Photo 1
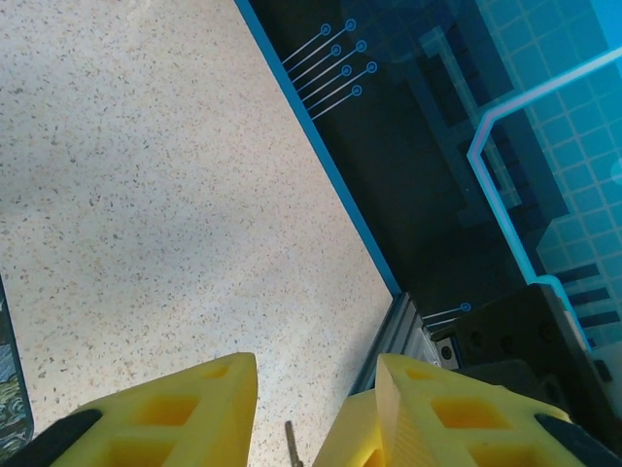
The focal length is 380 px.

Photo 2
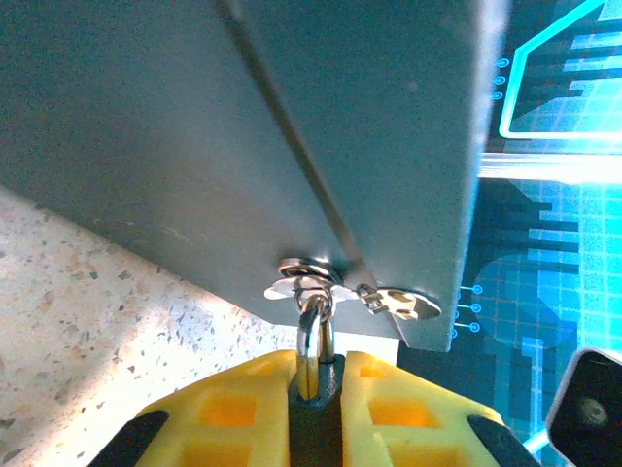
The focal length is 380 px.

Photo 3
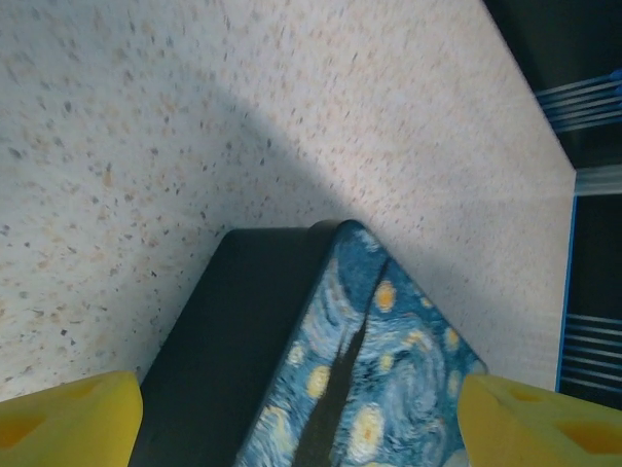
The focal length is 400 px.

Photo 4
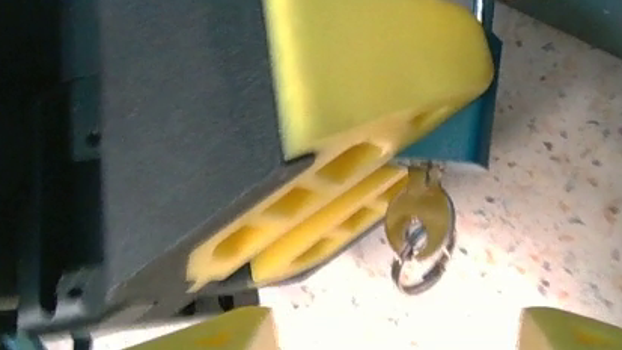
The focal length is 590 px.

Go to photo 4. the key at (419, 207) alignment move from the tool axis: 0 centimetres right, then 1 centimetre up
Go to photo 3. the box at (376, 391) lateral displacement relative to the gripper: 3 centimetres right
